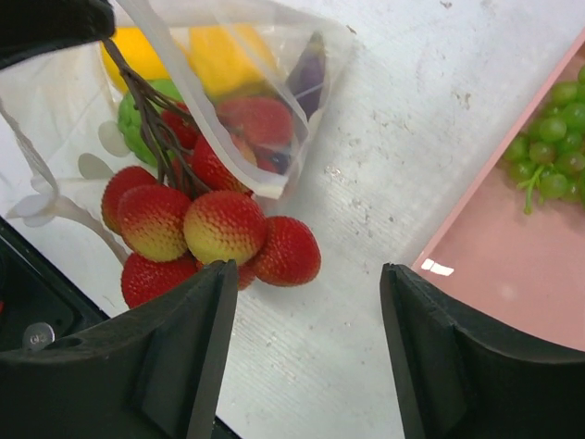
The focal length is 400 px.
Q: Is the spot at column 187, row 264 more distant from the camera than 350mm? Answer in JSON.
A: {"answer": false}
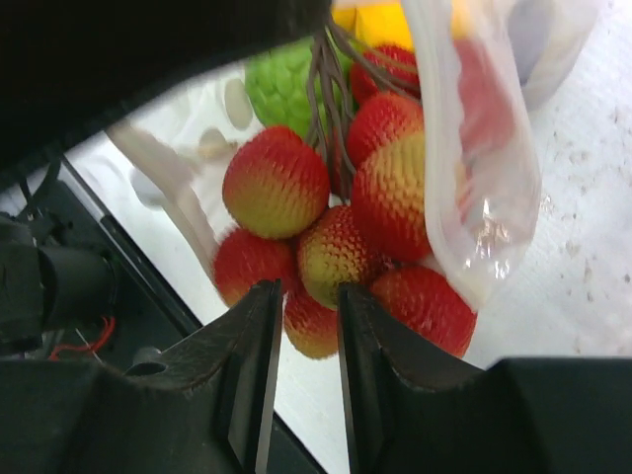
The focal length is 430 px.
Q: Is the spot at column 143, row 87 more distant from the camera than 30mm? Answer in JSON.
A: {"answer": true}
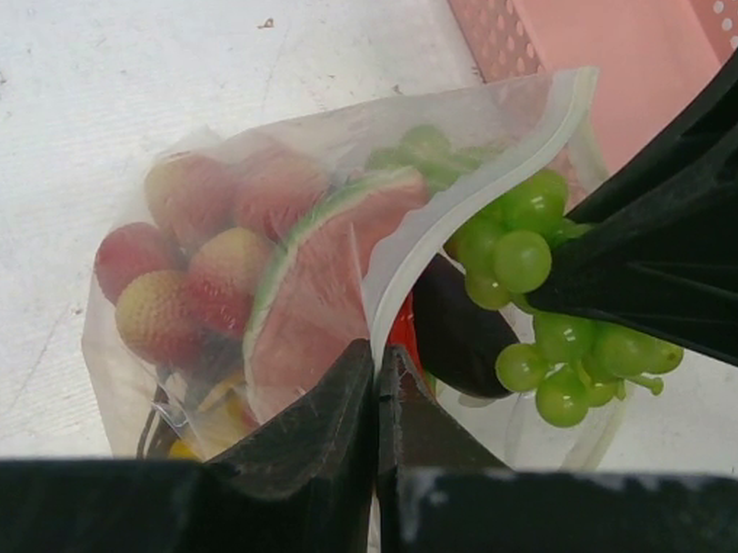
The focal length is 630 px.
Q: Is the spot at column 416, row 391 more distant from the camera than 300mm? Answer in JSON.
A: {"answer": false}
